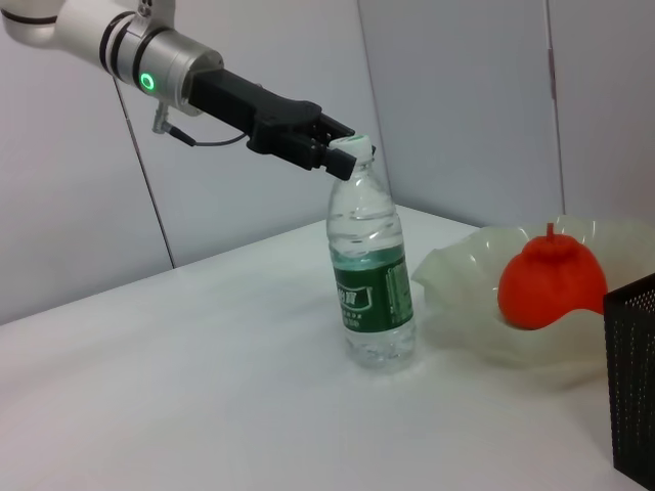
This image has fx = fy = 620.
Q1. Let me check the distance from the surface at column 3, row 273 to the surface at column 594, row 303. [mm]
A1. about 717 mm

Q2. I need to know which is nearer the camera, the surface at column 66, row 201 or the surface at column 367, row 172.
A2. the surface at column 367, row 172

Q3. Give the depth of the surface at column 294, row 133 relative to the camera. [mm]
A3. about 472 mm

Q4. The surface at column 272, row 234 is how far from the camera, in mm?
A4. about 964 mm

